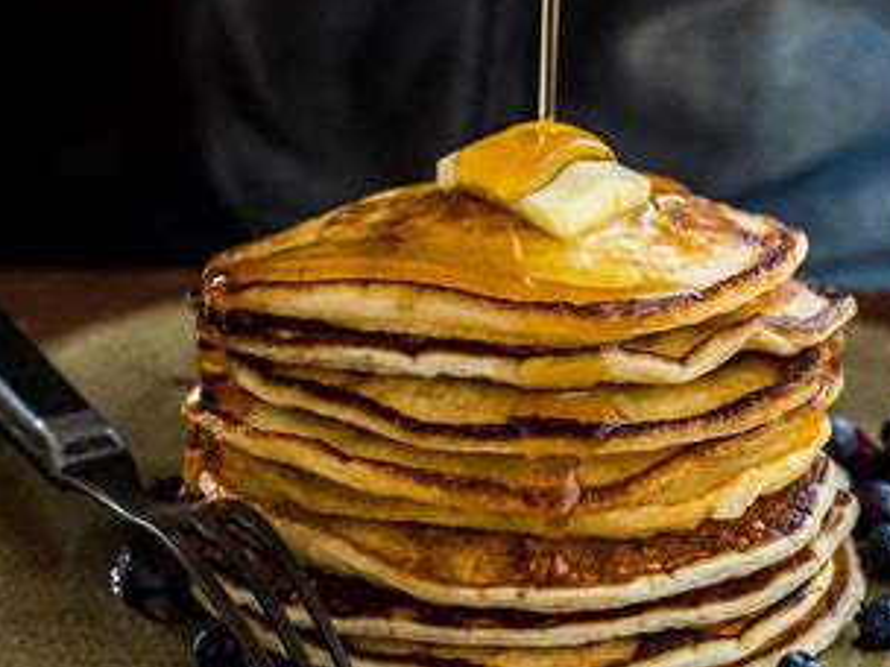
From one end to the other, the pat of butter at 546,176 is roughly 4.0 cm.
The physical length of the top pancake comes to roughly 11.3 cm.
